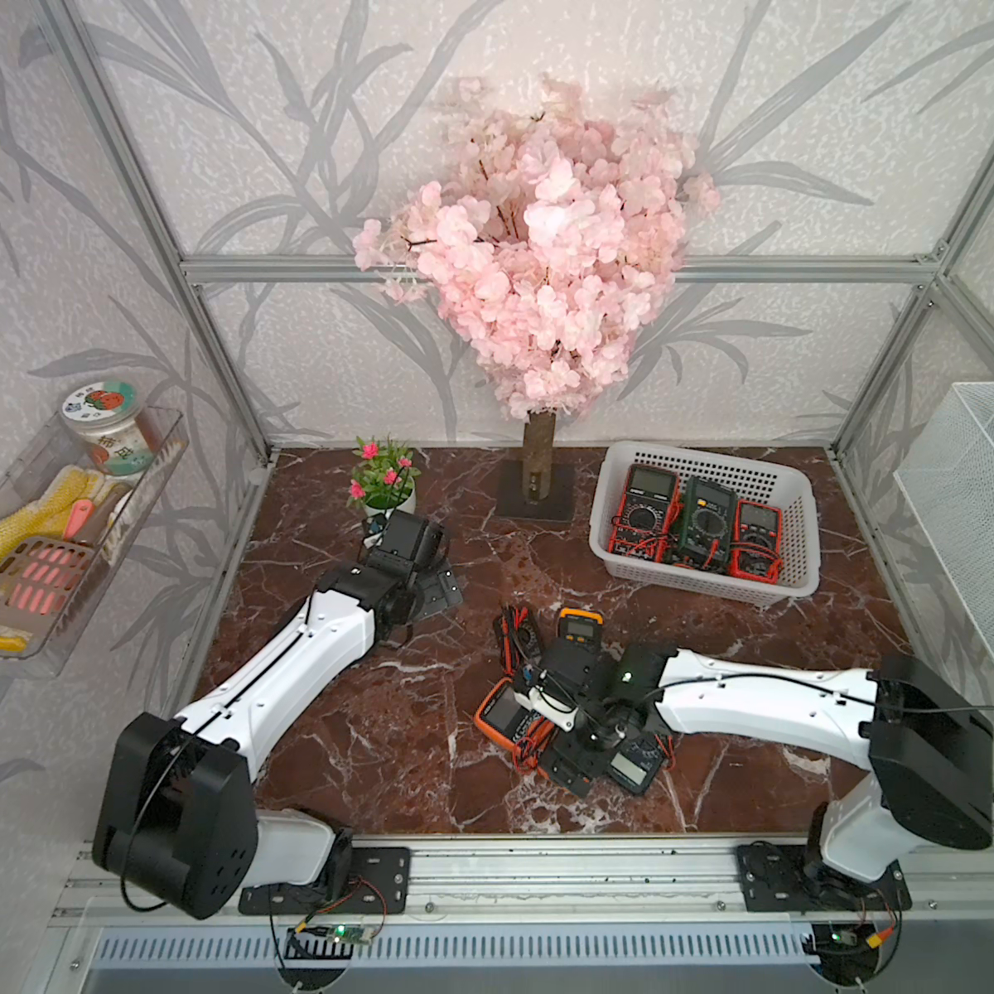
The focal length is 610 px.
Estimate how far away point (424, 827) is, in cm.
79.5
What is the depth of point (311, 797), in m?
0.820
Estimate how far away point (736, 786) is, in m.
0.829
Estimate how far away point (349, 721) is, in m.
0.881
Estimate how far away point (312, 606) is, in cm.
56.3
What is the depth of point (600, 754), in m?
0.714
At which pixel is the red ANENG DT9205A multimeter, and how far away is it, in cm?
(645, 523), 100.3 cm
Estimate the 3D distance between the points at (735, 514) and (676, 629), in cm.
22.8
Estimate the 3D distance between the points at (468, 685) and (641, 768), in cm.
27.5
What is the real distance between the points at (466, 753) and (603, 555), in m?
0.350
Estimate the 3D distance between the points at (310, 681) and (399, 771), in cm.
39.2
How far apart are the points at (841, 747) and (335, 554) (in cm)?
84.0
